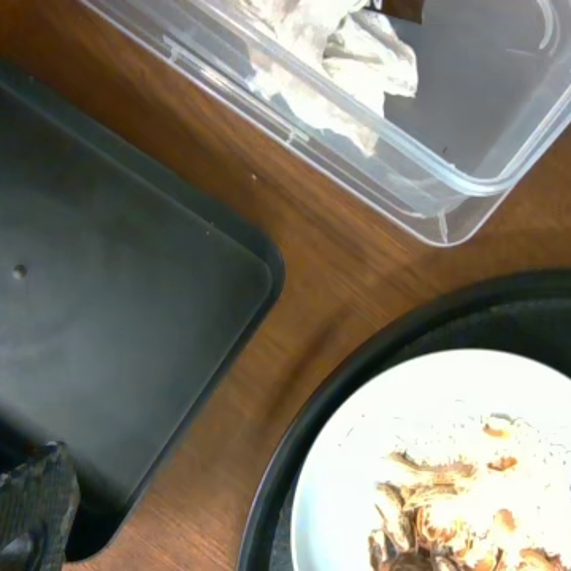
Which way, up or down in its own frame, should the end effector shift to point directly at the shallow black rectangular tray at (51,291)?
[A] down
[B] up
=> [A]
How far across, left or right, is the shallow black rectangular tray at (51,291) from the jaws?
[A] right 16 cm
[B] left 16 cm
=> [B]
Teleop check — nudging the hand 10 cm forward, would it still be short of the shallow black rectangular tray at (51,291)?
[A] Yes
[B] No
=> [A]
